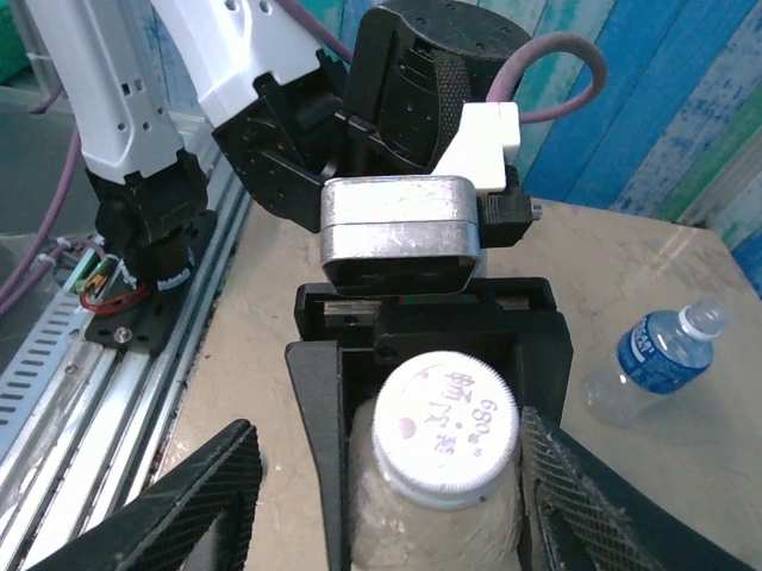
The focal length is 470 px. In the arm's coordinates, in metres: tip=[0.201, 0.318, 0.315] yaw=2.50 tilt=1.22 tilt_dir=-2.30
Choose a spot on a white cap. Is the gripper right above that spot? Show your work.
White cap: at (447, 432)
Where the gripper would land: (388, 441)
Offset right in the image ~ 0.010 m
Offset up in the image ~ 0.000 m
Image right, in the arm's axes = (cos(yaw), sin(yaw)) = (cos(2.50), sin(2.50)) = (-0.801, 0.598)
Image up, in the arm's axes = (-sin(yaw), cos(yaw)) = (-0.598, -0.801)
Move = offset right * image right + offset up * image up = 0.010 * (-0.801, 0.598) + 0.000 * (-0.598, -0.801) = (-0.008, 0.006) m
Goal = tip + move = (0.201, 0.318) + (-0.008, 0.006) = (0.193, 0.324) m
Length of the move = sqrt((-0.008)**2 + 0.006**2) = 0.010 m
Lined up (within 0.02 m)? 0.010 < 0.02, so yes
